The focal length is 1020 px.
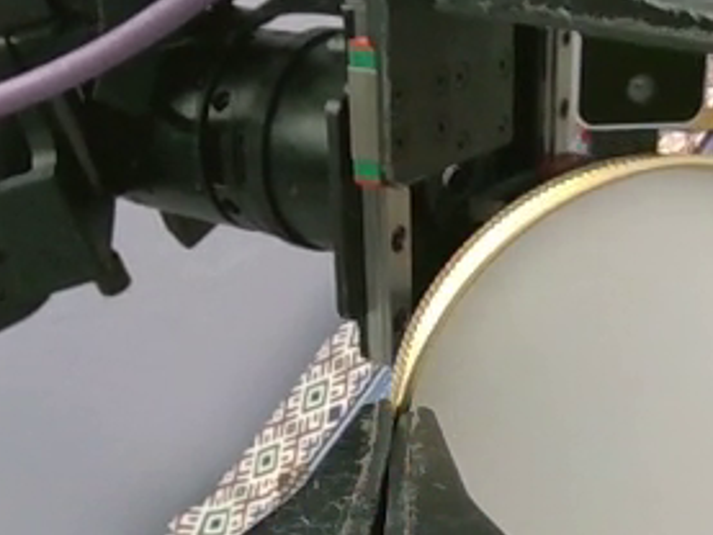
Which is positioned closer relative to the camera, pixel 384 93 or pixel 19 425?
pixel 384 93

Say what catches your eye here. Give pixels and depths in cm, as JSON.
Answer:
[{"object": "round gold lid", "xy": [657, 379], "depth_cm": 15.8}]

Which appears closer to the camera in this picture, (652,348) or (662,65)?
(652,348)

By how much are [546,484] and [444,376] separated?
1.03 inches

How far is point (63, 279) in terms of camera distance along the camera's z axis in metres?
0.283

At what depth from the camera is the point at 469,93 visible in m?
0.220

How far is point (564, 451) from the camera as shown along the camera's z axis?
0.516 feet

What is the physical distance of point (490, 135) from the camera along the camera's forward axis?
0.230m

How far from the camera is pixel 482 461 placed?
0.155m

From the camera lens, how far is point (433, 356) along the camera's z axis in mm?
149

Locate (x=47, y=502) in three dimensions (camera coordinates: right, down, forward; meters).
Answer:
(-0.240, 0.184, 0.801)

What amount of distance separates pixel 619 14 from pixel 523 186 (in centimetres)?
8.5

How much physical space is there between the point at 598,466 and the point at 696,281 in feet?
0.109

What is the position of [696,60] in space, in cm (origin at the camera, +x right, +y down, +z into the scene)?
(10.1, -6.1, 29.5)

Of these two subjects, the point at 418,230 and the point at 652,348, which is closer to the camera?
the point at 652,348

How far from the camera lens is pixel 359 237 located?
224 mm

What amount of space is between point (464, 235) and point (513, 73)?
0.136 feet

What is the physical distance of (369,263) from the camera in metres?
0.226
